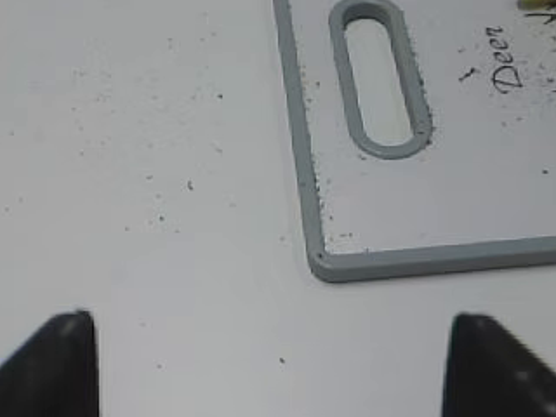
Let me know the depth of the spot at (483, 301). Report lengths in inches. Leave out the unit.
14.4
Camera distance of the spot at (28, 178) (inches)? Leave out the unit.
16.0
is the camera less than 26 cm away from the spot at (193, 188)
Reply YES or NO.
NO.
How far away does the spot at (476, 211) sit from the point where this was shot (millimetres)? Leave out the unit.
384
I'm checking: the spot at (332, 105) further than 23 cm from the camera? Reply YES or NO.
YES.
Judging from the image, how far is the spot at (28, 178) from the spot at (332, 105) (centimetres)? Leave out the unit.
15.2
